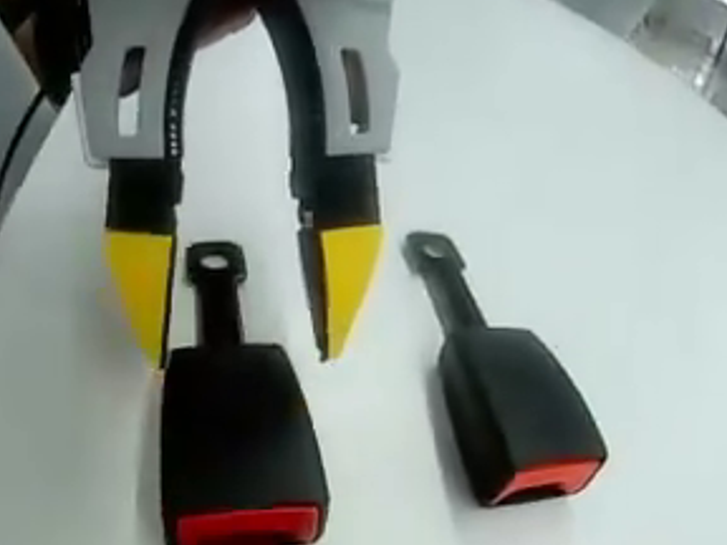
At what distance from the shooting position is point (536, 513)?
0.194m

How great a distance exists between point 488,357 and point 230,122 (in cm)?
25.6

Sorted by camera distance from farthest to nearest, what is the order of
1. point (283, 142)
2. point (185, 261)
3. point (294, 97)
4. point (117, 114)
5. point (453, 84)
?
point (453, 84) → point (283, 142) → point (185, 261) → point (294, 97) → point (117, 114)

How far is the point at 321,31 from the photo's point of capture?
0.507ft

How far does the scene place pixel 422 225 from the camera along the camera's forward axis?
0.317m

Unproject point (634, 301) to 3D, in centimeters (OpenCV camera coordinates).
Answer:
(18.1, 1.0, 32.4)

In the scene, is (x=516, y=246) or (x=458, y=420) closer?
(x=458, y=420)

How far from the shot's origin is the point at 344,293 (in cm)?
18.0

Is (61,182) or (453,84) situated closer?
(61,182)

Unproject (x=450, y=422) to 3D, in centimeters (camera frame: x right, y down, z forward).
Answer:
(3.8, 6.1, 21.7)

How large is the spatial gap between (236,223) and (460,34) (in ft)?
1.794

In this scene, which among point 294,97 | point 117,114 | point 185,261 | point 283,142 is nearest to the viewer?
point 117,114

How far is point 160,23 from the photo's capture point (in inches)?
5.34

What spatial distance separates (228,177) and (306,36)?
0.565ft

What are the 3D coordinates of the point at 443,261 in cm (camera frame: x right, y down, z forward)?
(4.2, -0.7, 28.5)

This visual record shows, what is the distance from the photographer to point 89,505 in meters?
0.151

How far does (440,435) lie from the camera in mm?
211

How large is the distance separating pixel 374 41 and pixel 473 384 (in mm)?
129

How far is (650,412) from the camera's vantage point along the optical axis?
0.258 metres

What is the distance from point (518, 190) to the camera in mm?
379

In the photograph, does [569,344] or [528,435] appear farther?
[569,344]

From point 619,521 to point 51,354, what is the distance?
0.849ft

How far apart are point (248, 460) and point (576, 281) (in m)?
0.246
